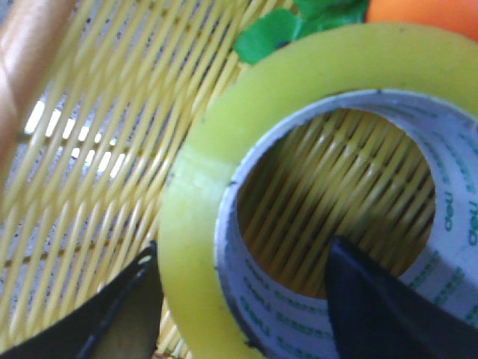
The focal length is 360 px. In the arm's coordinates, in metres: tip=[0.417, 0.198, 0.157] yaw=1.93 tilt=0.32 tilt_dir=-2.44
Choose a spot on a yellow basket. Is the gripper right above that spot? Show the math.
Yellow basket: at (137, 70)
Spot straight below the gripper: (243, 271)
Gap right in the picture ~ -0.032 m
Gap up in the picture ~ 0.065 m
Picture right, in the arm's axes = (cos(yaw), sin(yaw)) = (cos(1.93), sin(1.93)) = (-0.352, 0.936)
Picture up, in the arm's axes = (-sin(yaw), cos(yaw)) = (-0.936, -0.352)
Move = gap right * picture right + gap up * picture up = -0.032 * (-0.352, 0.936) + 0.065 * (-0.936, -0.352) = (-0.050, -0.053) m
Target = tip + move = (0.417, 0.198) + (-0.050, -0.053) = (0.367, 0.145) m
Distance to move = sqrt((-0.050)**2 + (-0.053)**2) = 0.073 m
Lined up (within 0.02 m)? 0.073 >= 0.02, so no
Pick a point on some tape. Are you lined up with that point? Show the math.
Tape: at (411, 74)
Spot straight below the gripper: (243, 271)
Gap right in the picture ~ 0.042 m
Gap up in the picture ~ 0.055 m
Picture right, in the arm's axes = (cos(yaw), sin(yaw)) = (cos(1.93), sin(1.93)) = (-0.352, 0.936)
Picture up, in the arm's axes = (-sin(yaw), cos(yaw)) = (-0.936, -0.352)
Move = gap right * picture right + gap up * picture up = 0.042 * (-0.352, 0.936) + 0.055 * (-0.936, -0.352) = (-0.066, 0.020) m
Target = tip + move = (0.417, 0.198) + (-0.066, 0.020) = (0.351, 0.218) m
Distance to move = sqrt((-0.066)**2 + 0.020**2) = 0.069 m
Lined up (within 0.02 m)? 0.069 >= 0.02, so no
